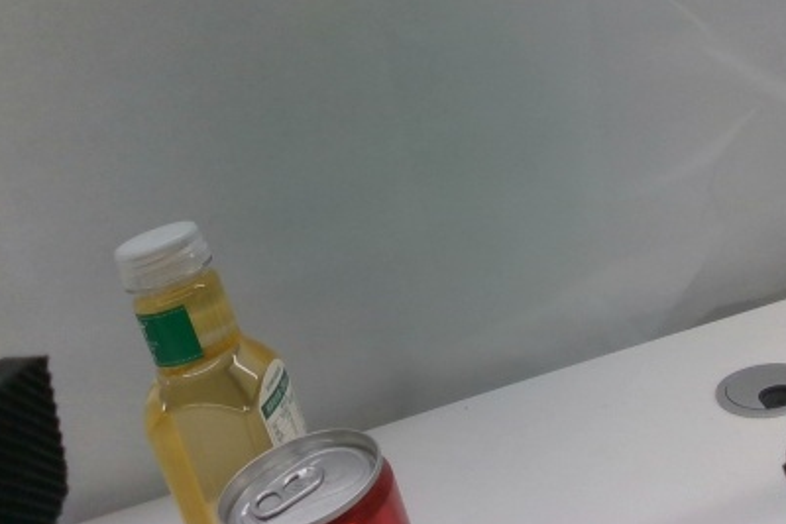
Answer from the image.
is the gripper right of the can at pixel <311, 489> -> Yep
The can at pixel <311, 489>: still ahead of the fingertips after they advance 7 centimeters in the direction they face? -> Yep
